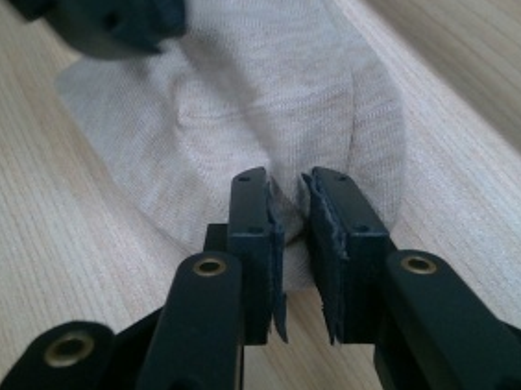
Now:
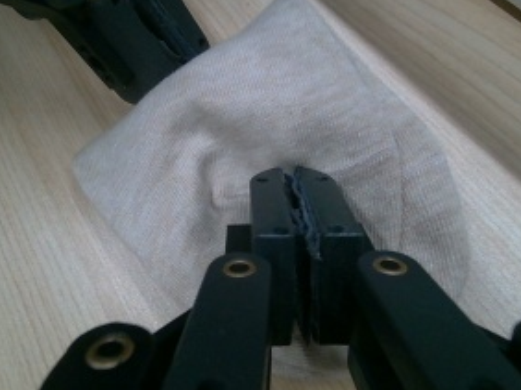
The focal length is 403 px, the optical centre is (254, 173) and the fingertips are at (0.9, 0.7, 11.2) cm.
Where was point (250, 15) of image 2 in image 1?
out of view
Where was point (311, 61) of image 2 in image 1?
[283, 0]
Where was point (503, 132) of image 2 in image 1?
[484, 84]
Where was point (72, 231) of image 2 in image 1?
[67, 170]
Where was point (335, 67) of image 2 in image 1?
[304, 6]
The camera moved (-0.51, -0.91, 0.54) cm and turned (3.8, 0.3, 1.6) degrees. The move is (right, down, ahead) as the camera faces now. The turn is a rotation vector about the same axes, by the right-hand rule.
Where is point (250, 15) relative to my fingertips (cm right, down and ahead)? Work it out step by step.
Same point in image 1: out of view, so can't triangulate
Depth ≈ 15.2 cm
Right of the camera = (x − centre x) × depth ÷ focal length = (250 − 254) × 15.2 ÷ 403 = -0.2 cm
Down from the camera = (y − centre y) × depth ÷ focal length = (15 − 173) × 15.2 ÷ 403 = -6.0 cm
Offset = (right, down, depth) − fingertips = (-0.2, -6.0, 15.2) − (0.9, 0.7, 11.2) = (-1.1, -6.7, 4.0) cm
Between the fingers? no
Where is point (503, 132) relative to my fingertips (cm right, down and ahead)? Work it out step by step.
Same point in image 1: (484, 84)
Lens distortion: small
Corrected for the turn = (484, 84) rotated by (-3.8, -0.3, -1.6) degrees = (476, 106)
Disparity in x = 476 − 503 = -27 px
Pixels from centre = 476 − 254 = 222 px
Depth = (focal length × move right − pixels from centre × move ahead) ÷ disparity = (403 × (-0.51) − 222 × 0.54) ÷ (-27) = (-205.53 − 119.88) ÷ (-27) = -325.41 ÷ (-27) = 12.1 cm
Right of the camera = (x − centre x) × depth ÷ focal length = (503 − 254) × 12.1 ÷ 403 = 7.5 cm
Down from the camera = (y − centre y) × depth ÷ focal length = (132 − 173) × 12.1 ÷ 403 = -1.2 cm
Offset = (right, down, depth) − fingertips = (7.5, -1.2, 12.1) − (0.9, 0.7, 11.2) = (6.6, -1.9, 0.9) cm
Between the fingers? no
